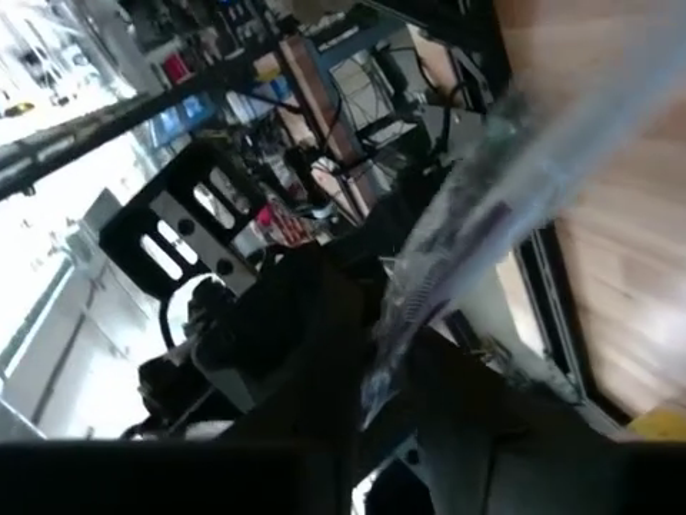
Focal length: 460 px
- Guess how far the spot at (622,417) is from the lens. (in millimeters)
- Approximately 600 millimeters
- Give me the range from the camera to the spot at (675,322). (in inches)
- Approximately 16.0 inches
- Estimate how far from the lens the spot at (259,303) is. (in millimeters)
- Approximately 164 millimeters
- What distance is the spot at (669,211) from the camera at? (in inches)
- Approximately 13.5 inches
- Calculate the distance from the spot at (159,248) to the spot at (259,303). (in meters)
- Approximately 0.052 meters
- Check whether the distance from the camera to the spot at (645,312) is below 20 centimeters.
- Nope
